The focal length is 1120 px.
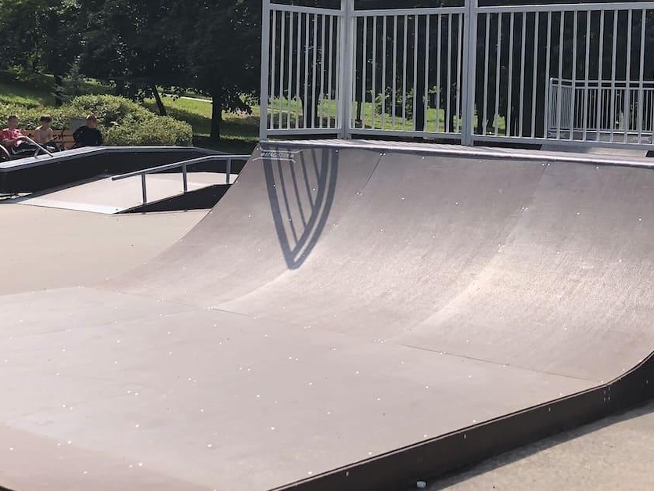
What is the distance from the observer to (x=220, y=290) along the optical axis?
28.6 ft

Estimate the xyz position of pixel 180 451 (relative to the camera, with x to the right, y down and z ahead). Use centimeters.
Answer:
(-63, 88, 494)

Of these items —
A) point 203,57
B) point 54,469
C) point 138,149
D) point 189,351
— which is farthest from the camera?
point 203,57

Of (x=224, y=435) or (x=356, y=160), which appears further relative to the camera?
(x=356, y=160)

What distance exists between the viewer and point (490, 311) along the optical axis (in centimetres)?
771

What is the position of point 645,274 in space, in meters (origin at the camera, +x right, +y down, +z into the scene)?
(2.11, 0.18, 7.61)

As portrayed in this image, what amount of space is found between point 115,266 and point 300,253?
251 cm

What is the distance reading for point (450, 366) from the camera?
22.2 ft

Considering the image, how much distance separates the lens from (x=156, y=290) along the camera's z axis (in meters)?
8.89

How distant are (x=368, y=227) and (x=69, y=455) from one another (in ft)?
15.4

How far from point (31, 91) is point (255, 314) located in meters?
43.2

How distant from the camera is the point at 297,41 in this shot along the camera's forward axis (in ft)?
37.4

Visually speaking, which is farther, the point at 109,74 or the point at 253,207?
the point at 109,74

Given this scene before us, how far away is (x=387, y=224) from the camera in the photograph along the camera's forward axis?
902 centimetres

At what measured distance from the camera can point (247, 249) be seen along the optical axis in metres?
9.43

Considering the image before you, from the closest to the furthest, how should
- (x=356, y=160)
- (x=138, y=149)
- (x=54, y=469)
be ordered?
(x=54, y=469) < (x=356, y=160) < (x=138, y=149)

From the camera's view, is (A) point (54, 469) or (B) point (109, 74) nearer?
(A) point (54, 469)

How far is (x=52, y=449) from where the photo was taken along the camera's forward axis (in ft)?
15.7

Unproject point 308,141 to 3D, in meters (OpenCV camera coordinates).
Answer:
(-0.17, -0.97, 10.43)

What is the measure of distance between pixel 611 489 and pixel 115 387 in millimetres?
2513

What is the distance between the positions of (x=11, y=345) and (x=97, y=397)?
138 centimetres

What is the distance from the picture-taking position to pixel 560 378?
259 inches

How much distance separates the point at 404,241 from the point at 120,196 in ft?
30.2
